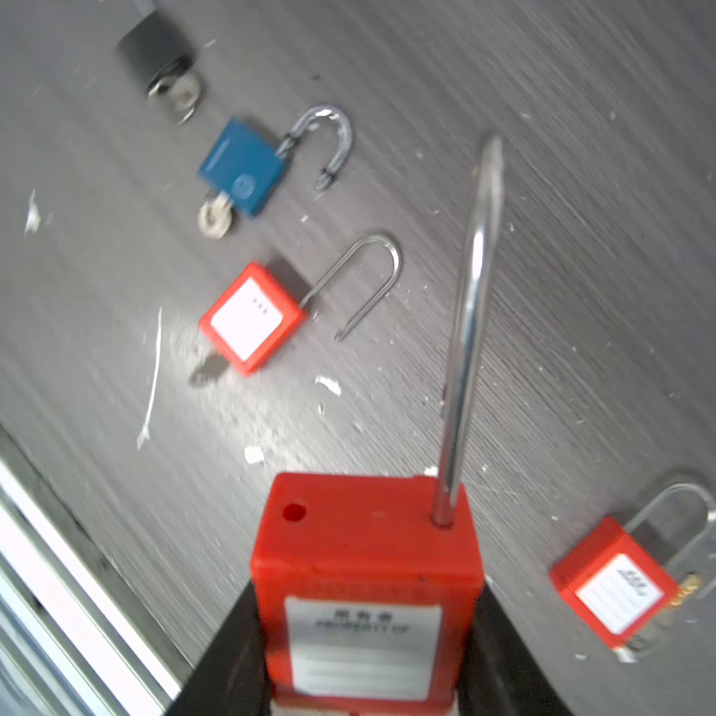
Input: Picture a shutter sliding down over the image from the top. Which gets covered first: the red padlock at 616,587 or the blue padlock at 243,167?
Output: the blue padlock
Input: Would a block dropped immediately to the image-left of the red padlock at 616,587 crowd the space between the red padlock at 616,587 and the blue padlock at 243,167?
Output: yes
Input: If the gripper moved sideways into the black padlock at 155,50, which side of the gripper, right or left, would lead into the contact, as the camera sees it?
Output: left
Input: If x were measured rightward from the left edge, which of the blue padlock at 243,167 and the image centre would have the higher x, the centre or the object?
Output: the centre
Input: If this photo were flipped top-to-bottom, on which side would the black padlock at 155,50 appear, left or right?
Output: left
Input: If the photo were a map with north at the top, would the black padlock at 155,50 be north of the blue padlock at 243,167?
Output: yes
